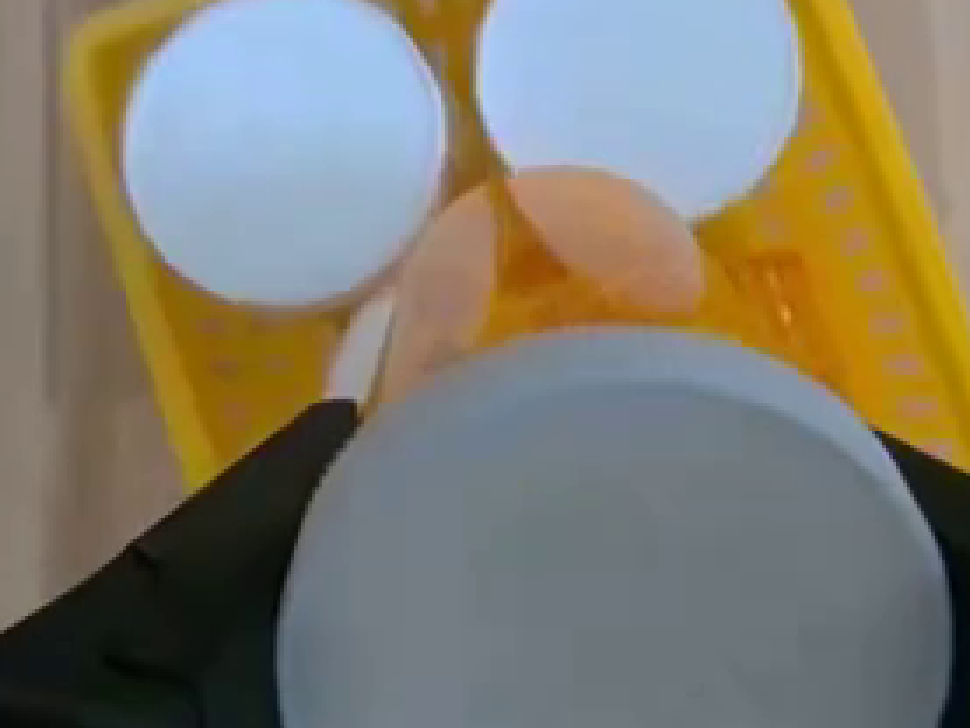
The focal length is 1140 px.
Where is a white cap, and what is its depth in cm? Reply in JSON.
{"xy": [611, 610], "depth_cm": 7.2}
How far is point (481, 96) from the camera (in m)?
0.156
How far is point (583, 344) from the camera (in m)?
0.072
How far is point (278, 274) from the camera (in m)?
0.153
